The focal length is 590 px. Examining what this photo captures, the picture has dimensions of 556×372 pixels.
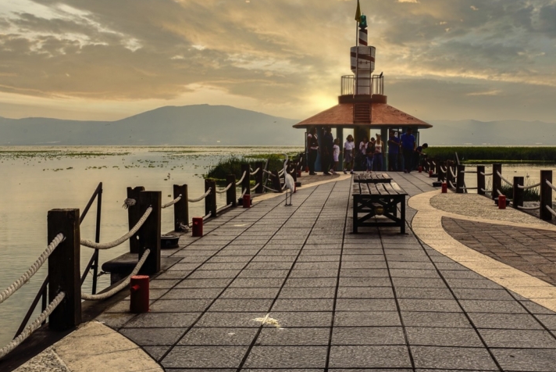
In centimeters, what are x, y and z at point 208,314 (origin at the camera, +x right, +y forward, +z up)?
(-67, 560, -123)

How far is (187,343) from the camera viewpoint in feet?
15.6

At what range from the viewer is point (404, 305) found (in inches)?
230

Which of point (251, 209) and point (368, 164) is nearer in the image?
point (251, 209)

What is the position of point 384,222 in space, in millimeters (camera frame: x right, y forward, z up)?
(2101, 11539, -718)

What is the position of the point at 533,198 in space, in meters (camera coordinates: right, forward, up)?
(10.87, 24.88, -0.52)

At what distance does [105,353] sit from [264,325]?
1395mm

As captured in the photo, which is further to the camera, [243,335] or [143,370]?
[243,335]

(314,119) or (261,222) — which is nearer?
(261,222)

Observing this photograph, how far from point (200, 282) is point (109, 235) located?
42.3 ft

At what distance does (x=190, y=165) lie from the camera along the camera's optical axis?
73241 millimetres

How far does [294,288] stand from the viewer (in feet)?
21.7

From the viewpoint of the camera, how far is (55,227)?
16.8 feet

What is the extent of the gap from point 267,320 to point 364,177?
8975mm

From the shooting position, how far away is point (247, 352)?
452 centimetres

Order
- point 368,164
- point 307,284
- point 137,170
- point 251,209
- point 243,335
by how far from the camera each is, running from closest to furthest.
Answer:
point 243,335 < point 307,284 < point 251,209 < point 368,164 < point 137,170

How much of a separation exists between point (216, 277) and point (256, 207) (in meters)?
8.69

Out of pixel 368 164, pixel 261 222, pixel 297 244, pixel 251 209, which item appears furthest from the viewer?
pixel 368 164

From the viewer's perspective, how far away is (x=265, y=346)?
4.64 metres

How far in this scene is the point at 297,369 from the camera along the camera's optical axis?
13.5ft

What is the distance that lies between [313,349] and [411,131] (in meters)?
29.0

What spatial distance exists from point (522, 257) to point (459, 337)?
13.5ft

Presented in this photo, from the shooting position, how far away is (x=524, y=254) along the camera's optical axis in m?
8.63
